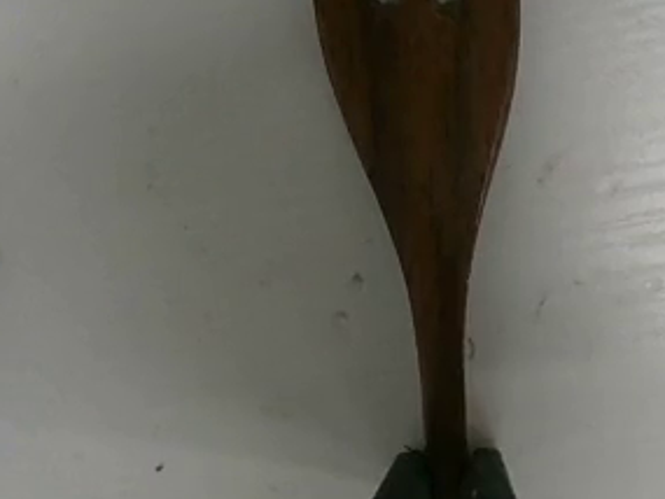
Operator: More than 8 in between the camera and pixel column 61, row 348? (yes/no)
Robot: no
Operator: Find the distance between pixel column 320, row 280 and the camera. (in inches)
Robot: 5.3 in
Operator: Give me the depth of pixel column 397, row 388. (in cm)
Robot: 14.3 cm
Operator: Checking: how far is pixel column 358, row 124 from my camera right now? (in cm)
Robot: 11.8 cm
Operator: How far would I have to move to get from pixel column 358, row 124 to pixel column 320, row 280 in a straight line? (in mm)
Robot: 27 mm
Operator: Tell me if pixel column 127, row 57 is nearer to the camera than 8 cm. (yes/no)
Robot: no
